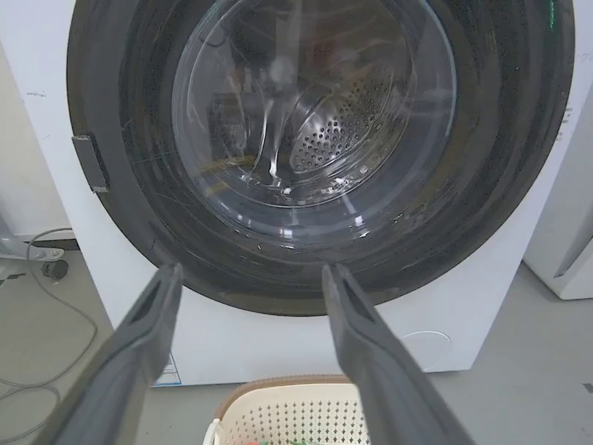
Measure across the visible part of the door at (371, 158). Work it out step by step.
Actual size ≈ 48.2 cm
Opposite edges: (79, 158), (547, 158)
Apparent size = 547 - 79 = 468 px
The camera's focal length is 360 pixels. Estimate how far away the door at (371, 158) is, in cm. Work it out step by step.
Depth = focal length × actual size / apparent size = 360 × 48.2 / 468 = 37.1 cm
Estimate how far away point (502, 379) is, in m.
0.639
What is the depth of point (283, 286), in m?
0.464
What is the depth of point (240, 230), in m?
0.465
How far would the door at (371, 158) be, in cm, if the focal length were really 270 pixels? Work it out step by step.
Depth = focal length × actual size / apparent size = 270 × 48.2 / 468 = 27.8 cm
